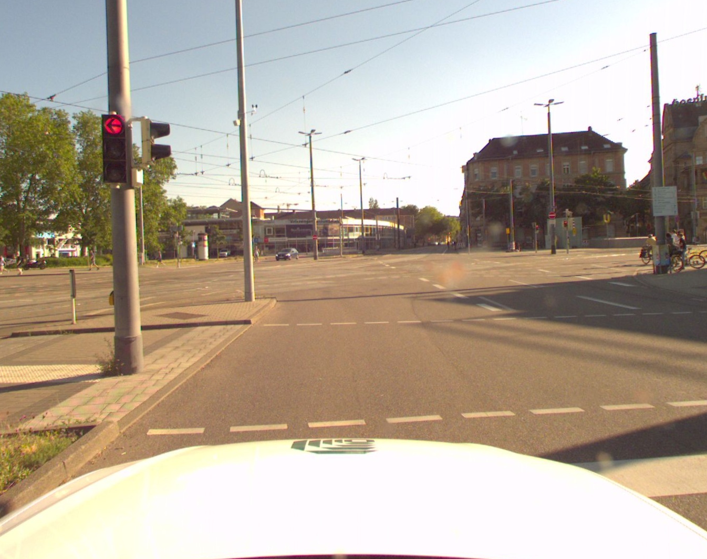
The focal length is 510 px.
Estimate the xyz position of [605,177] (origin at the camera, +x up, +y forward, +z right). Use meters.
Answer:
(15.25, 78.02, 37.68)

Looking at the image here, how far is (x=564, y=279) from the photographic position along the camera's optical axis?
2110cm

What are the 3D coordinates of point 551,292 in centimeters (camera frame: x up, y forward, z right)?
(-37, 1644, 615)

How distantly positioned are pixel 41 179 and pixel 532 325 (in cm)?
5883

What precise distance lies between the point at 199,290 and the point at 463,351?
13915 millimetres

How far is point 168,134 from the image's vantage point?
6389 mm

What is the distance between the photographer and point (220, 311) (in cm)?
1146

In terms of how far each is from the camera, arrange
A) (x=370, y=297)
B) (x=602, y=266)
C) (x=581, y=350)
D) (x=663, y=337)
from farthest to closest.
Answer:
1. (x=602, y=266)
2. (x=370, y=297)
3. (x=663, y=337)
4. (x=581, y=350)

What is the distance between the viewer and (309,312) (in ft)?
40.1

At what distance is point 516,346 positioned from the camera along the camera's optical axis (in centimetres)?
796

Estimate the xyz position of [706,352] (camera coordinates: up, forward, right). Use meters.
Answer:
(-0.98, 7.48, 4.89)

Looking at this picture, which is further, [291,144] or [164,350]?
[291,144]

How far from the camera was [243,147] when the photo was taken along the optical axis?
44.0 ft

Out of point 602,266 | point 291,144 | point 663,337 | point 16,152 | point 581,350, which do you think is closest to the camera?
point 581,350

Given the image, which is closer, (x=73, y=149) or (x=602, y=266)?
(x=602, y=266)

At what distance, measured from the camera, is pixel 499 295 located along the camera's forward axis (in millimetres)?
15745

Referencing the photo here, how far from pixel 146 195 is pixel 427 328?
2535 inches

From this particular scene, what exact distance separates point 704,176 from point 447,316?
89.5 metres

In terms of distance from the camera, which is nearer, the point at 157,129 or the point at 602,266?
the point at 157,129

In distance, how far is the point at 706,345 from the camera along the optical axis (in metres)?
8.06

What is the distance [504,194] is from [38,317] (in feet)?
246

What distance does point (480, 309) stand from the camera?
12.8m

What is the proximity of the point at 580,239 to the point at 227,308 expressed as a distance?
67487 mm
